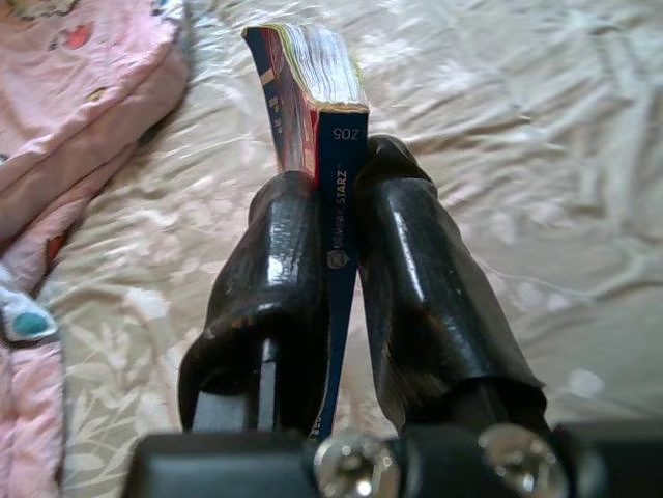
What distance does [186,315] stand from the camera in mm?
412

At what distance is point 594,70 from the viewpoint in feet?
1.460

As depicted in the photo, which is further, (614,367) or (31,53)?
(31,53)

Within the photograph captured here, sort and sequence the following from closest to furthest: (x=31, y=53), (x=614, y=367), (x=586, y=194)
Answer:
(x=614, y=367) < (x=586, y=194) < (x=31, y=53)

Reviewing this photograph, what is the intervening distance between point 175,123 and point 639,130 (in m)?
0.537

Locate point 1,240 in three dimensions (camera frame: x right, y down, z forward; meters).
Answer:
(-0.373, -0.005, 0.473)

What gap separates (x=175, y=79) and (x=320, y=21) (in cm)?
22.7

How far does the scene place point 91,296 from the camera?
44.5cm

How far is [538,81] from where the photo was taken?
45.7 centimetres

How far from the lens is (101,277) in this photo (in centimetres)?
45.5

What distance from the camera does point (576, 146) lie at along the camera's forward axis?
40.5cm

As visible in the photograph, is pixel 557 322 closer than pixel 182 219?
Yes

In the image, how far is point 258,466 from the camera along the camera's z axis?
0.050 meters

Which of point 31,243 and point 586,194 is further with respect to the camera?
point 31,243

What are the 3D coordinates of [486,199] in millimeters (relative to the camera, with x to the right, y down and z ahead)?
(156, -44, 401)

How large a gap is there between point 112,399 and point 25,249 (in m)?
0.220

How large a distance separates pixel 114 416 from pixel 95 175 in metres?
0.296

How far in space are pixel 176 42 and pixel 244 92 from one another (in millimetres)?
123

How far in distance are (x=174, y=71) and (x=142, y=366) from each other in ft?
1.283

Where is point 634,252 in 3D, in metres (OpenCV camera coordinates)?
(0.260, 0.007, 0.344)

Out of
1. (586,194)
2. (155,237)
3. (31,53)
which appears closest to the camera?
(586,194)

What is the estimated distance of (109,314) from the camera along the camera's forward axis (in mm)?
429

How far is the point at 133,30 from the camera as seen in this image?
64.6 cm
